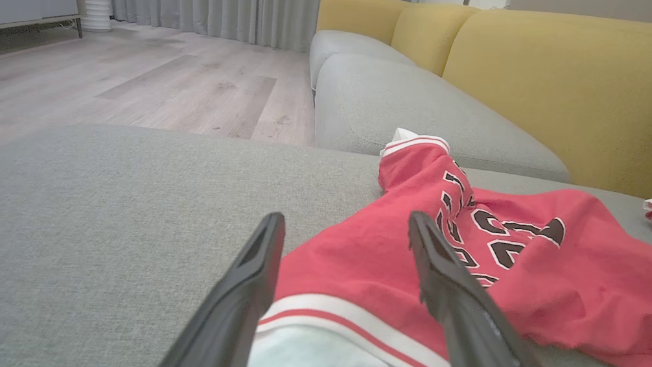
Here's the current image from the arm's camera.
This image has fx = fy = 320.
The distance between the lens and pixel (x=26, y=169) is 30.7 cm.
Measured from the camera, pixel (x=474, y=122) is 75.4 cm away.
The distance of pixel (x=518, y=146) from pixel (x=474, y=122) is about 11.5 cm.
Measured from the camera, pixel (x=131, y=353) is 16.9 cm away.
From the viewpoint of this photo, pixel (x=245, y=21) is 337.9 cm away.
The depth of pixel (x=518, y=146) is 69.6 cm.
From the look of it, pixel (x=119, y=2) is 325.6 cm from the camera.
The depth of pixel (x=605, y=257) is 24.3 cm.
